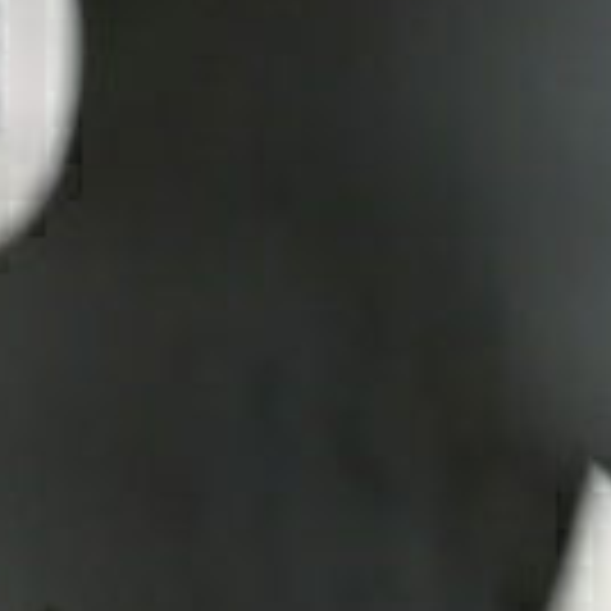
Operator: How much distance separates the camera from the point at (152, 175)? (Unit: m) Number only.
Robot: 0.248
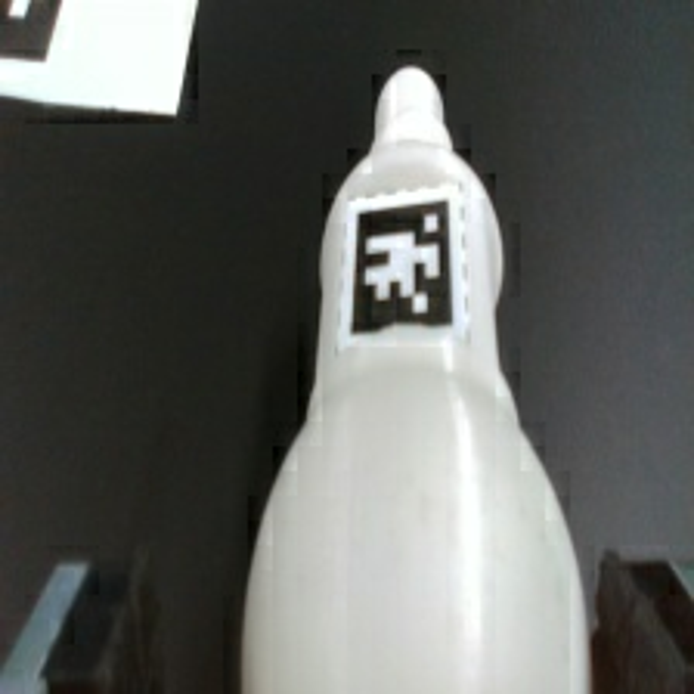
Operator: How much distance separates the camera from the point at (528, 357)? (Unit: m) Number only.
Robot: 0.143
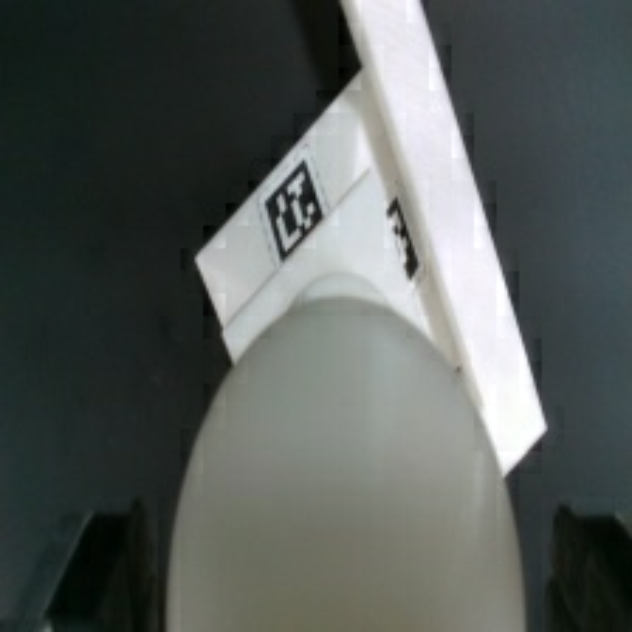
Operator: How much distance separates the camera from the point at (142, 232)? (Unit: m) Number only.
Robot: 0.200
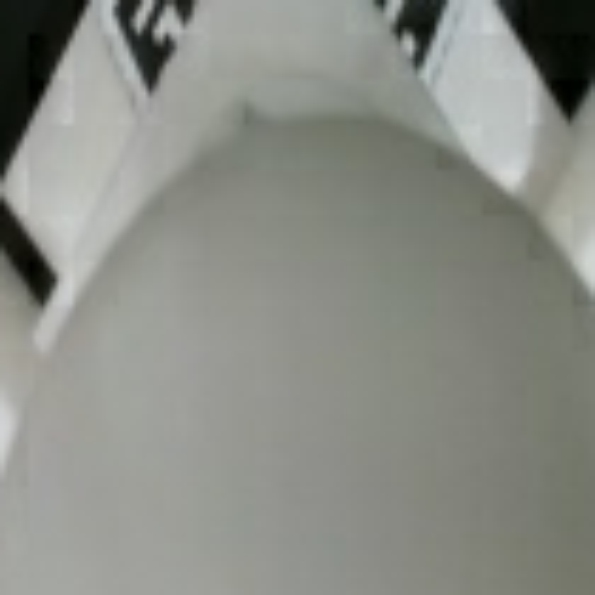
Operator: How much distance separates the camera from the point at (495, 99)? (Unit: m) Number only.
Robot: 0.179
